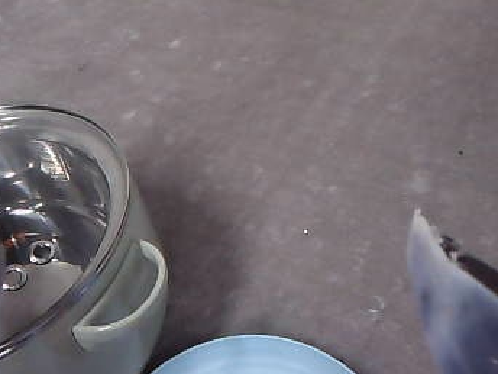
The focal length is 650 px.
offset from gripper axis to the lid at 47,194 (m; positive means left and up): (0.13, -0.18)
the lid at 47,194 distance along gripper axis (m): 0.36
